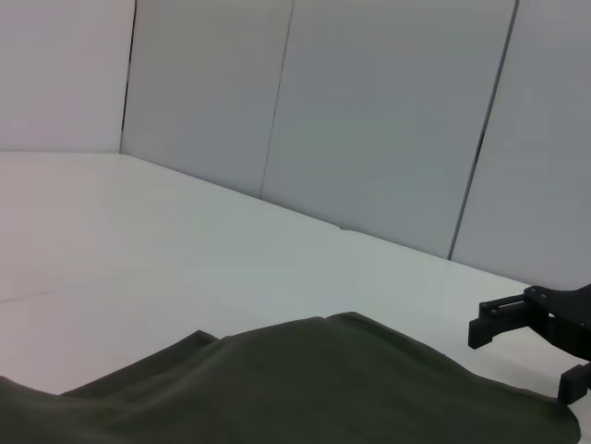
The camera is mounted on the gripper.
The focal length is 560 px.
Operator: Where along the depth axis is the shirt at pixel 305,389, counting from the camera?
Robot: about 41.4 cm
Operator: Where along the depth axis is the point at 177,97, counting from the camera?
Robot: about 117.2 cm
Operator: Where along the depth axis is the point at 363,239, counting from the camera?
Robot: about 92.8 cm
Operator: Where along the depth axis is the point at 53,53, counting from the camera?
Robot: about 108.0 cm
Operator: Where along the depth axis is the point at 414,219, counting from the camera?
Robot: about 92.2 cm
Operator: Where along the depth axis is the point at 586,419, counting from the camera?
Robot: about 45.6 cm
